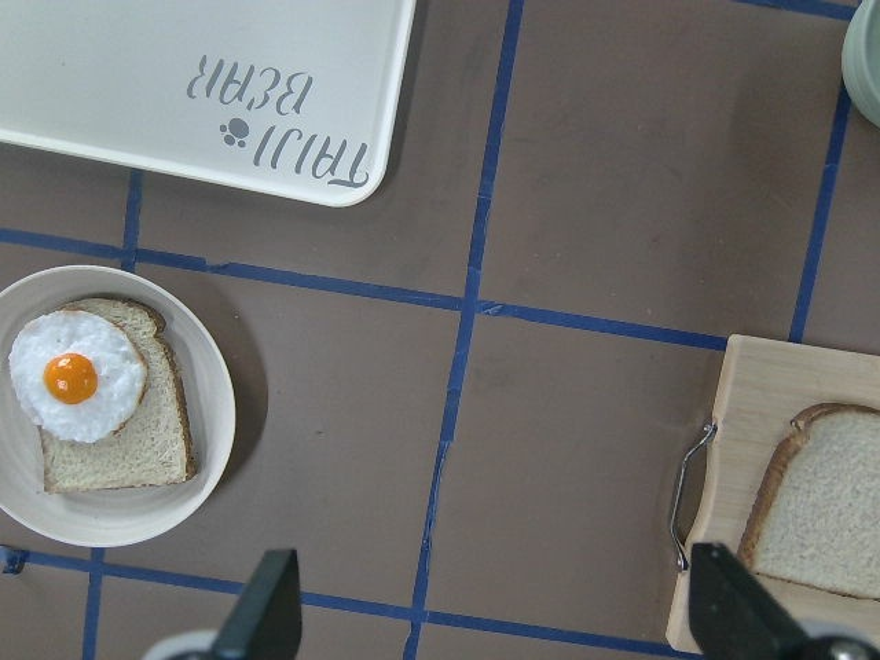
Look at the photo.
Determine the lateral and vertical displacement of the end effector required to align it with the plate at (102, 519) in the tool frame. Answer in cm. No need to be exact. left: 26; down: 11
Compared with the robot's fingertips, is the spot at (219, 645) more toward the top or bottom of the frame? Bottom
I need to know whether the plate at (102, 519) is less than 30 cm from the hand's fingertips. No
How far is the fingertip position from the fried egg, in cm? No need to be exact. 38
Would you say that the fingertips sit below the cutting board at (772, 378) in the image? Yes
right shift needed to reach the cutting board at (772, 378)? Yes
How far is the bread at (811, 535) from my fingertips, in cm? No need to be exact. 40
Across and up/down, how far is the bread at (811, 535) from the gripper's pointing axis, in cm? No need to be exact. right: 25; down: 12
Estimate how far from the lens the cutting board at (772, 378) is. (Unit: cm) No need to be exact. 45
